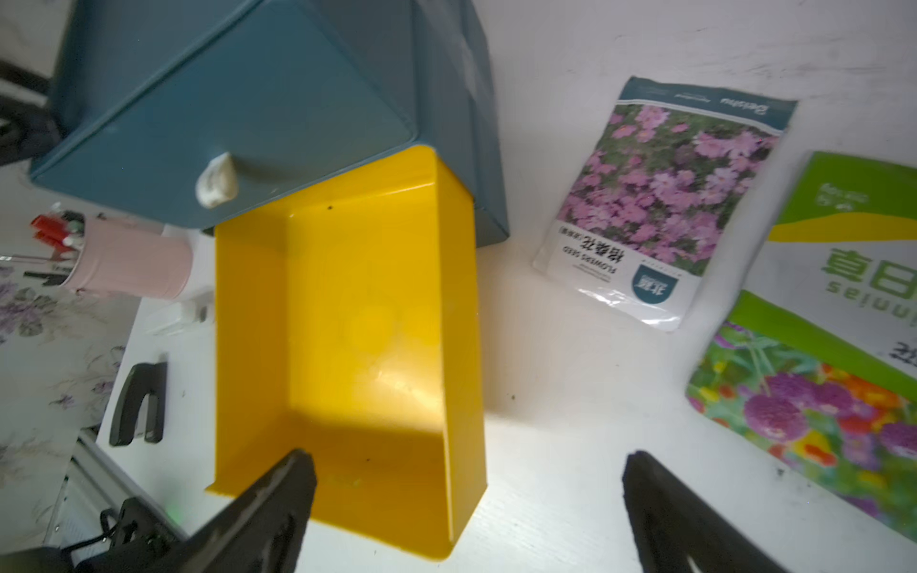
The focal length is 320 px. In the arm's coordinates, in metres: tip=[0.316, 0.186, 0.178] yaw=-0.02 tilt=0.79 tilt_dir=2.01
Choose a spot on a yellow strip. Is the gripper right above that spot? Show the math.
Yellow strip: pixel (838, 228)
Where the gripper would land: (551, 404)
Error right in the picture ≈ 0.176 m
Error up in the picture ≈ 0.106 m
Picture right, in the arm's axes = (cos(yaw), sin(yaw)) = (cos(-0.02), sin(-0.02)) = (1.000, -0.020)
Picture up, in the arm's axes = (-sin(yaw), cos(yaw)) = (0.020, 1.000)
Move = error right × picture right + error up × picture up = 0.176 × (1.000, -0.020) + 0.106 × (0.020, 1.000) = (0.178, 0.102) m
New position = tip + move = (0.316, 0.186) + (0.178, 0.102) = (0.494, 0.288) m
Length of the move = √(0.178² + 0.102²) = 0.205 m
Lined up (within 0.02 m)? 0.205 ≥ 0.02, so no
